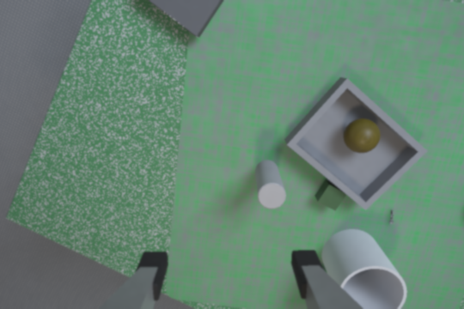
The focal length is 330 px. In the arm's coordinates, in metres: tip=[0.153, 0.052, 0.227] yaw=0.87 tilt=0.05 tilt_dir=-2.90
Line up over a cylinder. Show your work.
Cylinder: at (269, 184)
Spot straight below the gripper: (238, 130)
Gap right in the image ≈ 0.033 m
Gap up in the image ≈ -0.040 m
Image right, in the arm's axes = (cos(yaw), sin(yaw)) = (cos(0.87), sin(0.87)) = (0.645, 0.764)
Image up, in the arm's axes = (-sin(yaw), cos(yaw)) = (-0.764, 0.645)
Move = gap right · image right + gap up · image up = 0.033 · (0.645, 0.764) + (-0.040) · (-0.764, 0.645) = (0.052, -0.001) m
New position = tip + move = (0.153, 0.052) + (0.052, -0.001) = (0.205, 0.051) m
Length of the move = √(0.052² + (-0.001)²) = 0.052 m
Lined up already (within 0.02 m)? 0.052 ≥ 0.02, so no
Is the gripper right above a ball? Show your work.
Ball: at (362, 136)
Spot straight below the gripper: (238, 130)
Gap right in the image ≈ 0.136 m
Gap up in the image ≈ 0.002 m
Image right, in the arm's axes = (cos(yaw), sin(yaw)) = (cos(0.87), sin(0.87)) = (0.645, 0.764)
Image up, in the arm's axes = (-sin(yaw), cos(yaw)) = (-0.764, 0.645)
Move = gap right · image right + gap up · image up = 0.136 · (0.645, 0.764) + 0.002 · (-0.764, 0.645) = (0.086, 0.105) m
New position = tip + move = (0.153, 0.052) + (0.086, 0.105) = (0.239, 0.157) m
Length of the move = √(0.086² + 0.105²) = 0.136 m
Lined up (within 0.02 m)? 0.136 ≥ 0.02, so no
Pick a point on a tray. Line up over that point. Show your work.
Tray: at (347, 163)
Spot straight below the gripper: (238, 130)
Gap right in the image ≈ 0.136 m
Gap up in the image ≈ -0.041 m
Image right, in the arm's axes = (cos(yaw), sin(yaw)) = (cos(0.87), sin(0.87)) = (0.645, 0.764)
Image up, in the arm's axes = (-sin(yaw), cos(yaw)) = (-0.764, 0.645)
Move = gap right · image right + gap up · image up = 0.136 · (0.645, 0.764) + (-0.041) · (-0.764, 0.645) = (0.119, 0.077) m
New position = tip + move = (0.153, 0.052) + (0.119, 0.077) = (0.272, 0.129) m
Length of the move = √(0.119² + 0.077²) = 0.142 m
Lined up already (within 0.02 m)? 0.142 ≥ 0.02, so no
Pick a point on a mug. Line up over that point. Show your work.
Mug: at (366, 284)
Spot straight below the gripper: (238, 130)
Gap right in the image ≈ 0.168 m
Gap up in the image ≈ -0.201 m
Image right, in the arm's axes = (cos(yaw), sin(yaw)) = (cos(0.87), sin(0.87)) = (0.645, 0.764)
Image up, in the arm's axes = (-sin(yaw), cos(yaw)) = (-0.764, 0.645)
Move = gap right · image right + gap up · image up = 0.168 · (0.645, 0.764) + (-0.201) · (-0.764, 0.645) = (0.262, -0.001) m
New position = tip + move = (0.153, 0.052) + (0.262, -0.001) = (0.415, 0.051) m
Length of the move = √(0.262² + (-0.001)²) = 0.262 m
Lined up already (within 0.02 m)? 0.262 ≥ 0.02, so no
